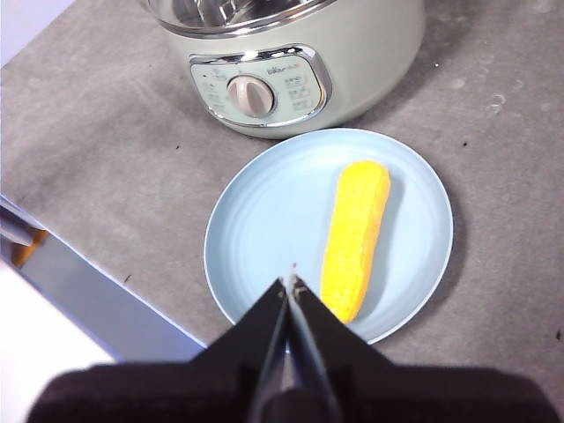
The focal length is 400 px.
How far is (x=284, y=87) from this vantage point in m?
0.32

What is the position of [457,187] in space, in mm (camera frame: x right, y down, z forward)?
(138, -19, 326)

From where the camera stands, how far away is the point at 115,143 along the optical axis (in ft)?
1.61

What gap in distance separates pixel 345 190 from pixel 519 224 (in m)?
0.13

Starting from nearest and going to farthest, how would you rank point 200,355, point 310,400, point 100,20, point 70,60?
point 310,400
point 200,355
point 70,60
point 100,20

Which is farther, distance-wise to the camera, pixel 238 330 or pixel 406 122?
pixel 406 122

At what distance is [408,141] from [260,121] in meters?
0.14

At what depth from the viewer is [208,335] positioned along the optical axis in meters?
0.32

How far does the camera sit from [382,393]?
0.05 m

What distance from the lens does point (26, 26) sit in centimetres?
78.7

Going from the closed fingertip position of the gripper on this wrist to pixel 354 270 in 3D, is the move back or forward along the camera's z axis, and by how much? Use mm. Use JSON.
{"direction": "forward", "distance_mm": 145}

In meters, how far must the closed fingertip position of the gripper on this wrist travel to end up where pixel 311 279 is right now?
0.19

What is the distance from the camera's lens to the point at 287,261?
0.33 meters

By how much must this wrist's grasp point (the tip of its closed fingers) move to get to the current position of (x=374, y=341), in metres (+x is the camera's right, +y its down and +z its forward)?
(0.057, 0.061, 0.131)

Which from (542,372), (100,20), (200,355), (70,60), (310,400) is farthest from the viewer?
(100,20)

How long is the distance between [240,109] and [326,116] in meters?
0.08

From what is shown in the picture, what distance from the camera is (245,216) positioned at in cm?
36.7

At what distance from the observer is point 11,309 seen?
0.42 metres

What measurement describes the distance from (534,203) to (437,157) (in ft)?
0.27

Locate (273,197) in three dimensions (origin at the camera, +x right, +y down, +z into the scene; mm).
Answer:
(-15, -12, 371)

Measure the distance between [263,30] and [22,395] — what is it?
14.93 inches

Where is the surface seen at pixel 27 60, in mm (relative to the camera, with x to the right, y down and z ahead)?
(-450, -258, 684)

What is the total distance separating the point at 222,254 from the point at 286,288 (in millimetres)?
233

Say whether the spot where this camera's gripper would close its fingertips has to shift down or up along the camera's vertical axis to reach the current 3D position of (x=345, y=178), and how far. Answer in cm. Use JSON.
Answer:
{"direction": "up", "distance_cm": 5.1}

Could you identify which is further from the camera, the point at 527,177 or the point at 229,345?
the point at 527,177

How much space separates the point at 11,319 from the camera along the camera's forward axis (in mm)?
413
